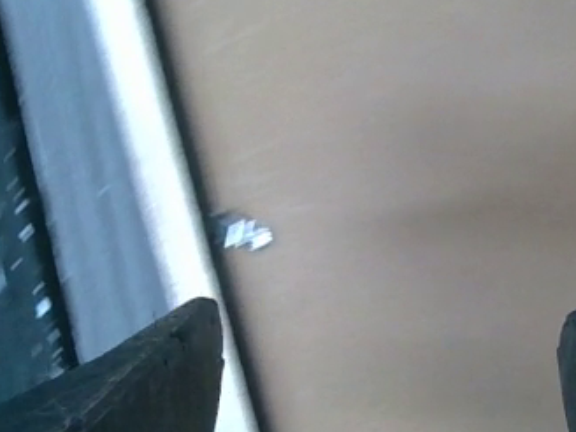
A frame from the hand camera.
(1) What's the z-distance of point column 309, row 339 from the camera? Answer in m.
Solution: approx. 0.233 m
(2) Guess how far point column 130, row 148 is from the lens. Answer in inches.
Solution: approx. 9.9 in
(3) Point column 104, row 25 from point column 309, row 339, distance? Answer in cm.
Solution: approx. 10.9 cm
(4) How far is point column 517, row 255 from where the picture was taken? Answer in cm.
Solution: approx. 19.4 cm
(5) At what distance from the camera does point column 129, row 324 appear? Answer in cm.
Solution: approx. 26.7 cm
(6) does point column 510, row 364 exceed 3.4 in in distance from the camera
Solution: yes
